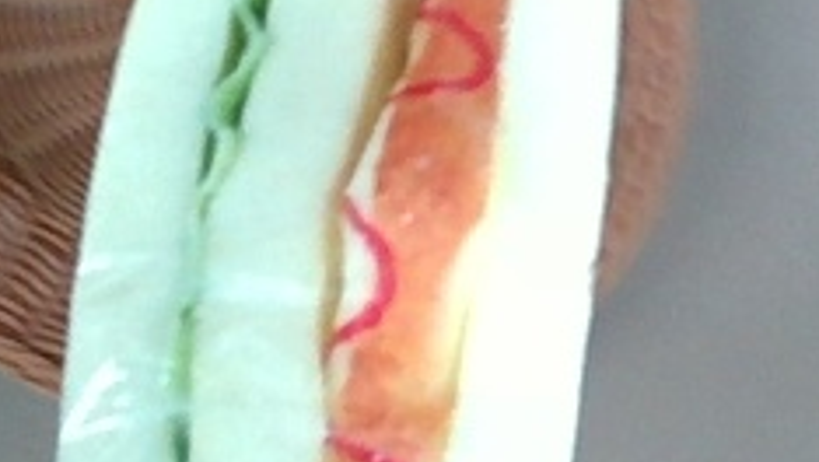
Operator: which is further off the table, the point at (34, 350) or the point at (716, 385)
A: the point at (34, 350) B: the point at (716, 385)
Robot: A
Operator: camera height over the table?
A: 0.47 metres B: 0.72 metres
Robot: A
